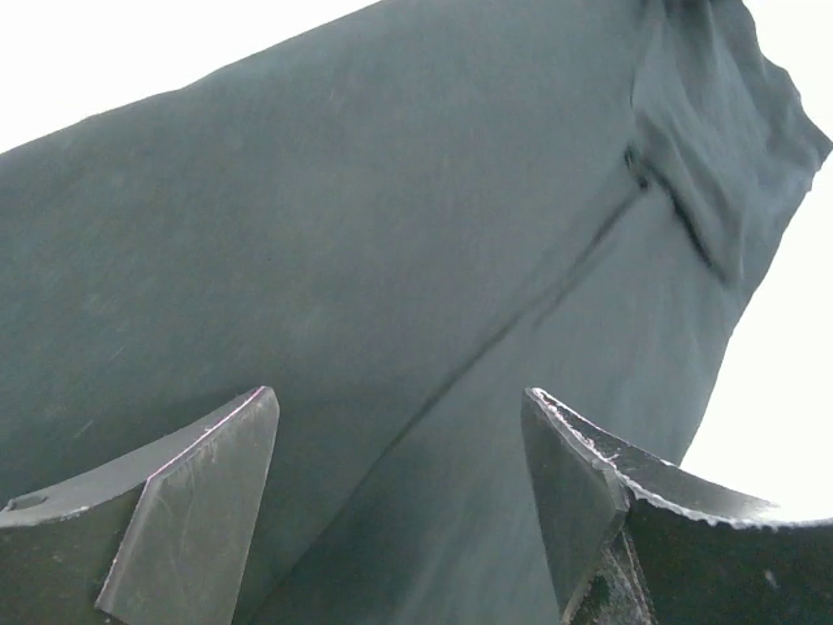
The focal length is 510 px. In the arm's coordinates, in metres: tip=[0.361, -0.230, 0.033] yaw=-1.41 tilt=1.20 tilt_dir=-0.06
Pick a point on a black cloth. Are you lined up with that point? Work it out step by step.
Black cloth: at (430, 208)
Spot straight below the gripper: (368, 407)
Error right in the picture ≈ 0.022 m
Error up in the picture ≈ 0.078 m
Picture right, in the arm's axes = (cos(yaw), sin(yaw)) = (cos(-1.41), sin(-1.41)) = (0.160, -0.987)
Picture up, in the arm's axes = (-sin(yaw), cos(yaw)) = (0.987, 0.160)
Move = error right × picture right + error up × picture up = 0.022 × (0.160, -0.987) + 0.078 × (0.987, 0.160) = (0.081, -0.009) m
New position = tip + move = (0.361, -0.230) + (0.081, -0.009) = (0.442, -0.239) m
Length of the move = √(0.081² + (-0.009)²) = 0.081 m
Lined up (within 0.02 m)? 0.081 ≥ 0.02, so no
